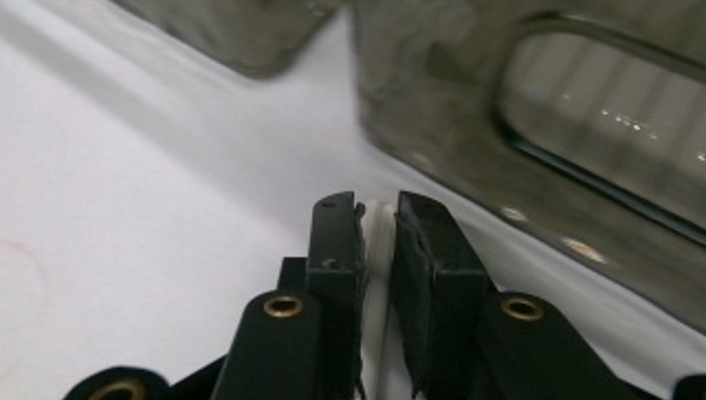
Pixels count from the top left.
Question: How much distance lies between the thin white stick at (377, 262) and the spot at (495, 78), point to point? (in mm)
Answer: approx. 42 millimetres

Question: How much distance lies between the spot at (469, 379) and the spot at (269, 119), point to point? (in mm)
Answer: approx. 84 millimetres

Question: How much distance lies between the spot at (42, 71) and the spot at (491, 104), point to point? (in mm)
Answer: approx. 135 millimetres

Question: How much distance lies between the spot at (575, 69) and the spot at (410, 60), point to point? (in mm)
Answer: approx. 65 millimetres

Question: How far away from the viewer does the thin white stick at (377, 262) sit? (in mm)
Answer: approx. 98 millimetres

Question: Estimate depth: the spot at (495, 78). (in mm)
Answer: approx. 78 millimetres

